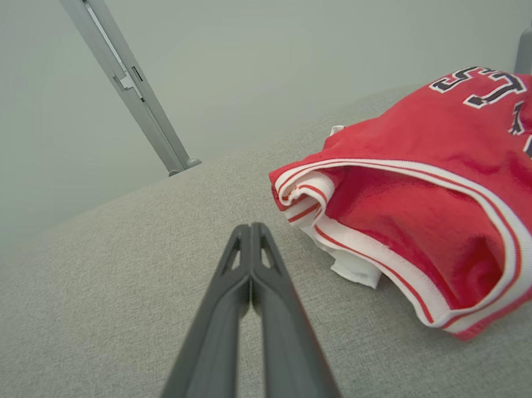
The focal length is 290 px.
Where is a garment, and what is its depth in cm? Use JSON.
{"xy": [450, 192], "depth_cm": 15.5}
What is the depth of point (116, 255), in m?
0.34
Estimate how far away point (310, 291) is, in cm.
22.1
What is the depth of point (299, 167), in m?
0.19
